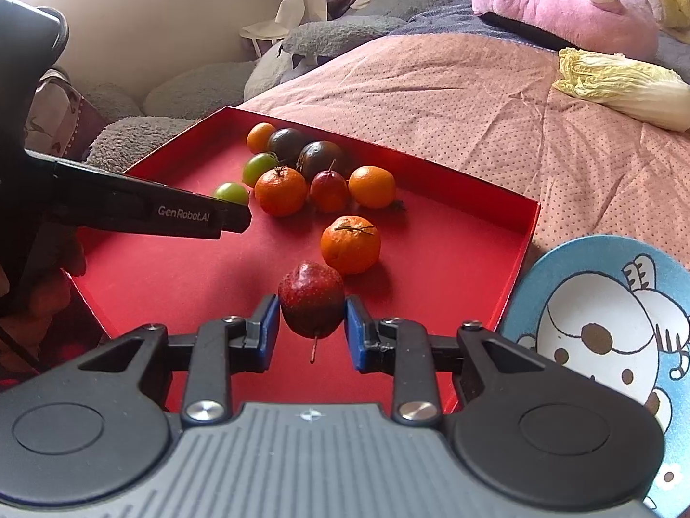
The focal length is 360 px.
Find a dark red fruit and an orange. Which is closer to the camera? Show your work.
Dark red fruit: at (311, 294), depth ≈ 13.0 cm
Orange: at (351, 240), depth ≈ 22.2 cm
Depths: 13.0 < 22.2
Closer: dark red fruit
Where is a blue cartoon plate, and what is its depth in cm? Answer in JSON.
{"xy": [608, 307], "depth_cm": 17.9}
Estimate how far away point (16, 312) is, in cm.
11.9
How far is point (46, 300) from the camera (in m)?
0.13
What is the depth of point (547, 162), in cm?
28.1
